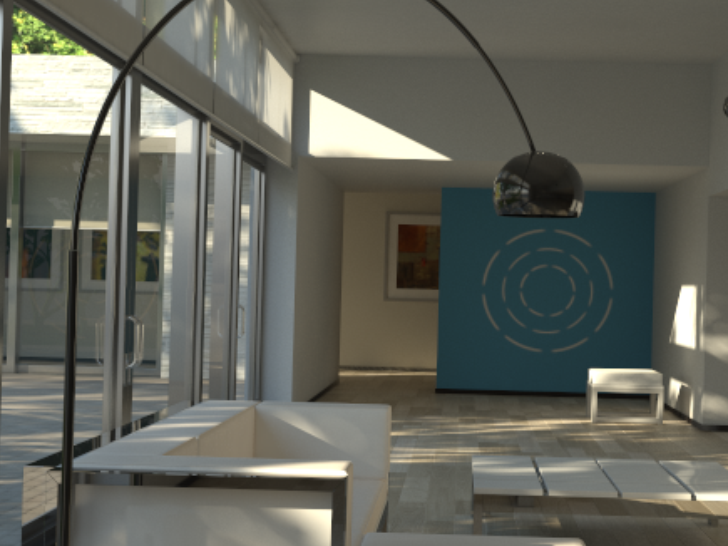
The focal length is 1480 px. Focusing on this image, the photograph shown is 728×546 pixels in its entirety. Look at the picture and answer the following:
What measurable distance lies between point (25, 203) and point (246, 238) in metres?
6.50

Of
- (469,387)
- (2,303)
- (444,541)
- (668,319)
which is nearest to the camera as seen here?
(444,541)

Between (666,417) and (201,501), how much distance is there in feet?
32.9

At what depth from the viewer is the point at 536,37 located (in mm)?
11221

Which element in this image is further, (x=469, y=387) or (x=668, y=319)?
(x=469, y=387)

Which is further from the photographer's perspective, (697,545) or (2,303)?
(697,545)

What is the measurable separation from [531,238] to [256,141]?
19.5ft

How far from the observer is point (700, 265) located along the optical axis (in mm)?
12550

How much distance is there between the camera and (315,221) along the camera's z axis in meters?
14.0

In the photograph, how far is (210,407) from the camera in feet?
18.9

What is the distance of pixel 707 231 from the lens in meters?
12.2

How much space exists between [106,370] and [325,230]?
860 centimetres

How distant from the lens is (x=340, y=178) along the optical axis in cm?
1495

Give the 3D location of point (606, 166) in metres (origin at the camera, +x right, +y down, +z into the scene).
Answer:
(2.07, -0.90, 12.54)

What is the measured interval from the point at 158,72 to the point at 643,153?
6.16 meters

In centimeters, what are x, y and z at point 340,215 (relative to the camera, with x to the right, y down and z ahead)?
(-26, -65, 1677)

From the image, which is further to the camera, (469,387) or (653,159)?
(469,387)

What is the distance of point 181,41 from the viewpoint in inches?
300

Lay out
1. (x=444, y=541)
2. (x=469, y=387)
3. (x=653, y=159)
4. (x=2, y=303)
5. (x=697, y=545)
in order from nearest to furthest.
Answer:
(x=444, y=541) < (x=2, y=303) < (x=697, y=545) < (x=653, y=159) < (x=469, y=387)

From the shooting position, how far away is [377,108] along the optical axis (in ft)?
40.7

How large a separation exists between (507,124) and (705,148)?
166 centimetres

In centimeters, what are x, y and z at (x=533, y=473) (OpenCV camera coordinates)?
(77, 91, 673)

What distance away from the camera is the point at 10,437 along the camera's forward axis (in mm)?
5159
